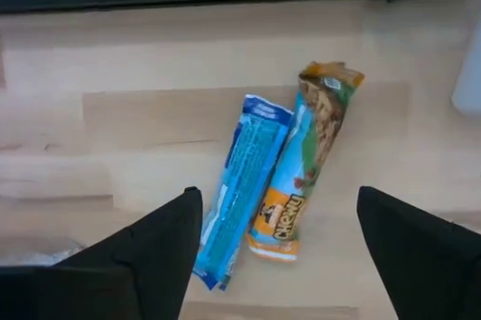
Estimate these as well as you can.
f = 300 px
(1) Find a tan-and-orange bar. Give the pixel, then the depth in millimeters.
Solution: (x=302, y=163), 181 millimeters
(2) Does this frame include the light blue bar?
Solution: yes
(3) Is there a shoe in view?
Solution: no
